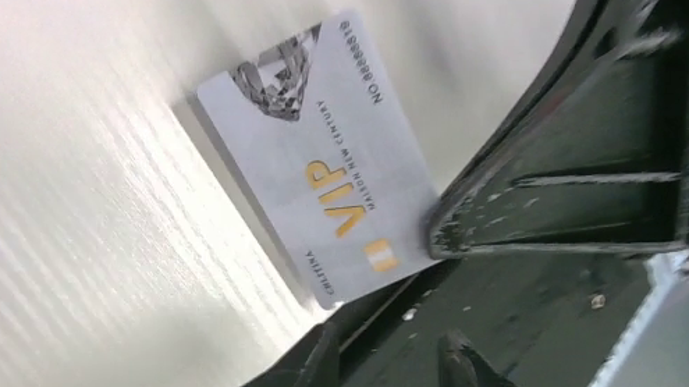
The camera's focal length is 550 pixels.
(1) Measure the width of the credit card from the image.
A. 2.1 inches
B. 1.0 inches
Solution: A
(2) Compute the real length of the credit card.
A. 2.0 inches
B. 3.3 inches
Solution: B
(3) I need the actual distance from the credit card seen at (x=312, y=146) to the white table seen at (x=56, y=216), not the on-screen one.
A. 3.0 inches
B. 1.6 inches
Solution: A
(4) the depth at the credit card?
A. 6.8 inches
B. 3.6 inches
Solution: A
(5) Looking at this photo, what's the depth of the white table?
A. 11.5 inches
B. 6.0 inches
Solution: B
